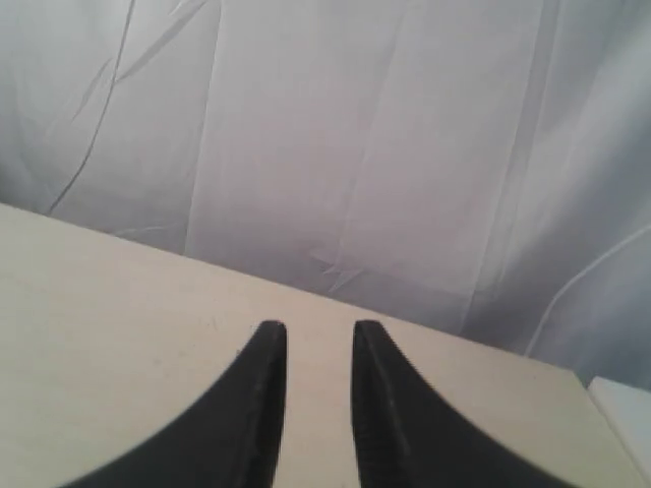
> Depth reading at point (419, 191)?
74.9 centimeters.
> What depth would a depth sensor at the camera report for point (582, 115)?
68.5 centimeters.
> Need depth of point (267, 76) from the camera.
73.0 centimeters.
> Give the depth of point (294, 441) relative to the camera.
43.8 centimeters.
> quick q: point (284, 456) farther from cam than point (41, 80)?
No.
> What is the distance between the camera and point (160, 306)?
57.5 centimeters.
